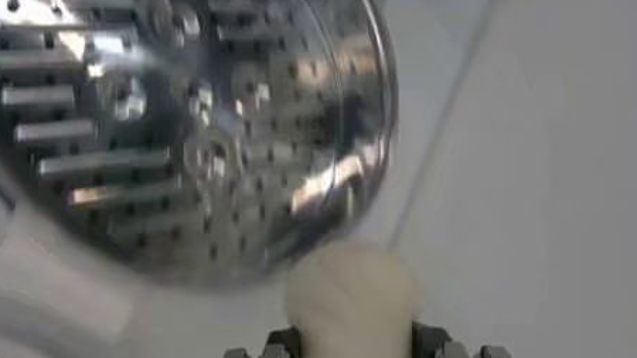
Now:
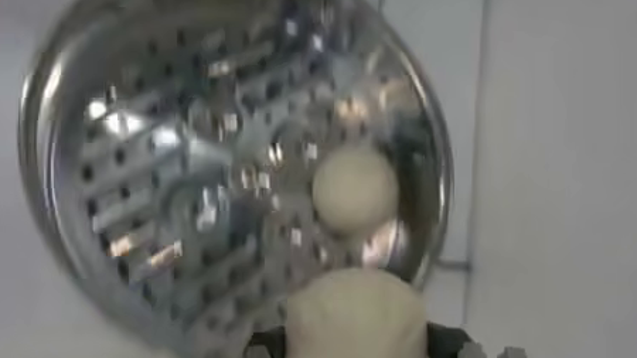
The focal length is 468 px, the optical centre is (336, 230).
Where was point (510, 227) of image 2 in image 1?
[424, 256]
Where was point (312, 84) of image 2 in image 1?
[285, 32]
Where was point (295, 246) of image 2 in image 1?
[214, 175]
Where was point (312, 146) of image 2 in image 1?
[265, 89]
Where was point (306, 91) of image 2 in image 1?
[277, 37]
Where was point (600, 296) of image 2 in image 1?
[485, 337]
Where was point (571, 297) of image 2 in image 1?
[458, 332]
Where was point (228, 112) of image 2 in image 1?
[191, 17]
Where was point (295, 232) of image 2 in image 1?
[218, 161]
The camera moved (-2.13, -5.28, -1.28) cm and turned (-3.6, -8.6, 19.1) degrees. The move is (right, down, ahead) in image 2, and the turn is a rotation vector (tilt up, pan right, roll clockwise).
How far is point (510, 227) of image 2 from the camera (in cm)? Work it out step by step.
In image 1: (424, 256)
Lens distortion: small
With the camera's turn undone = (424, 256) rotated by (3.6, 8.6, -19.1) degrees = (497, 184)
Disparity in y = 184 - 227 = -43 px
Pixels from centre = 184 - 230 = -46 px
Depth = (focal length * move down - pixels from centre * move ahead) / disparity = (468 * (-5.28) - (-46) * (-1.28)) / (-43) = (-2471.04 - 58.88) / (-43) = -2529.92 / (-43) = 58.8 cm
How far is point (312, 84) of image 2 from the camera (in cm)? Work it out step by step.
In image 1: (285, 32)
Lens distortion: small
With the camera's turn undone = (285, 32) rotated by (3.6, 8.6, -19.1) degrees = (286, 17)
Disparity in y = 17 - 84 = -67 px
Pixels from centre = 17 - 230 = -213 px
Depth = (focal length * move down - pixels from centre * move ahead) / disparity = (468 * (-5.28) - (-213) * (-1.28)) / (-67) = (-2471.04 - 272.64) / (-67) = -2743.68 / (-67) = 41.0 cm
